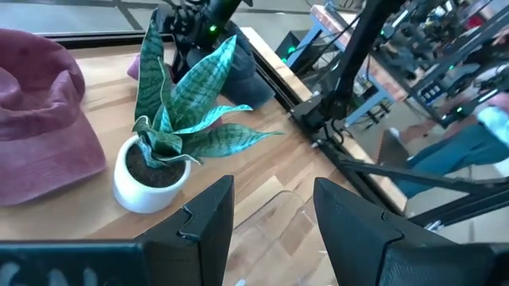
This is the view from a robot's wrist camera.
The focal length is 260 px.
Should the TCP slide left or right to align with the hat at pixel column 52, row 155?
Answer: Left, I think.
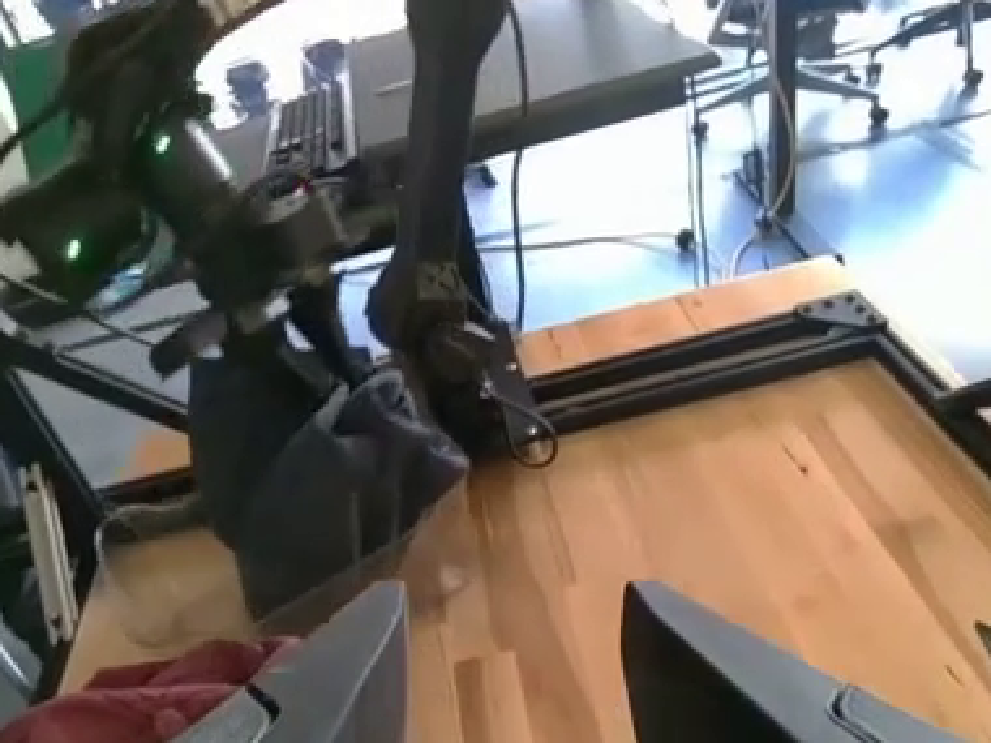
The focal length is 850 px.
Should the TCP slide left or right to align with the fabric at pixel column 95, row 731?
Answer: Left, I think.
